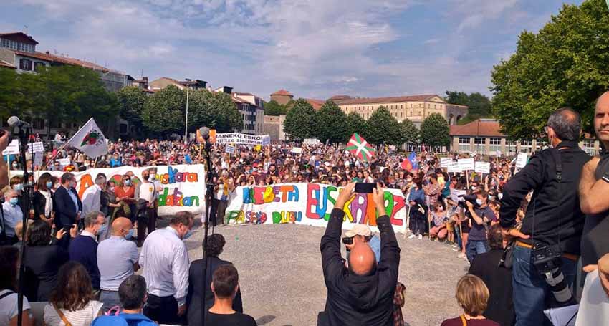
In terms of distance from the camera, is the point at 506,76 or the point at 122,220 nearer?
the point at 122,220

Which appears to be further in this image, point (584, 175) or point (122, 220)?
point (122, 220)

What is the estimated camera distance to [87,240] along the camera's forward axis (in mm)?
5484

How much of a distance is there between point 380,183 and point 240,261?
658cm

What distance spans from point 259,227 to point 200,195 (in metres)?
2.30

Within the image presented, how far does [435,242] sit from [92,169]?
10.0 meters

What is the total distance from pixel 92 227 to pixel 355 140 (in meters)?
13.4

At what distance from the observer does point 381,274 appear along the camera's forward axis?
3162 mm

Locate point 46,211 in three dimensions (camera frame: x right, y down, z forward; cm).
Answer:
(-464, 87, 868)

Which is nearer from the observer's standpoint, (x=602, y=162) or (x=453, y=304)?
(x=602, y=162)

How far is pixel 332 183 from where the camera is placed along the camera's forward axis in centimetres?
1666

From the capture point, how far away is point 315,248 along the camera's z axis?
468 inches

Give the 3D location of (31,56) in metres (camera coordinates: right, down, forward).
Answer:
(-39.74, -15.56, 70.19)

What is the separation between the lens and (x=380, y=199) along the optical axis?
3.39 m

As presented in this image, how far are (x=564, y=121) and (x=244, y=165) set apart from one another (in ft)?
57.8

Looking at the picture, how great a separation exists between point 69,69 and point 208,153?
228 feet

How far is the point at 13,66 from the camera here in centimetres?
6391

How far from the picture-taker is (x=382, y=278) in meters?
3.13

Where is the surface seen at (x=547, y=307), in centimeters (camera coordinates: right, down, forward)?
(174, 104, 345)

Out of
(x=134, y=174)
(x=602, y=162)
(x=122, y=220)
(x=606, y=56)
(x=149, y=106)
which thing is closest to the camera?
(x=602, y=162)

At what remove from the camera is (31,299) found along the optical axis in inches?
191

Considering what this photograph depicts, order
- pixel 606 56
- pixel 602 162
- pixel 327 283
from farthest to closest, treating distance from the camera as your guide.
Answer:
1. pixel 606 56
2. pixel 327 283
3. pixel 602 162

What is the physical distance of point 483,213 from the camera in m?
9.10
